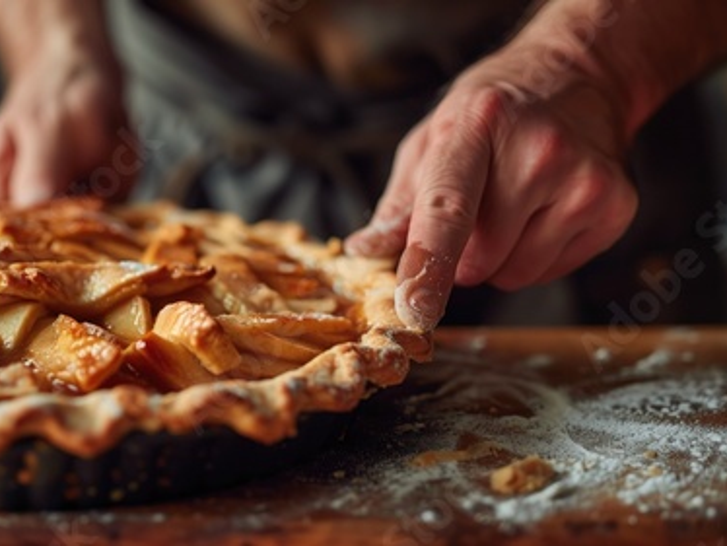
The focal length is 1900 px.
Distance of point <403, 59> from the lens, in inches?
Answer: Approximately 39.4 in.
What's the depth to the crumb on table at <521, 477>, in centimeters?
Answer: Approximately 68.2 cm.
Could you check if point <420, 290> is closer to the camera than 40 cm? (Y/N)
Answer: N.
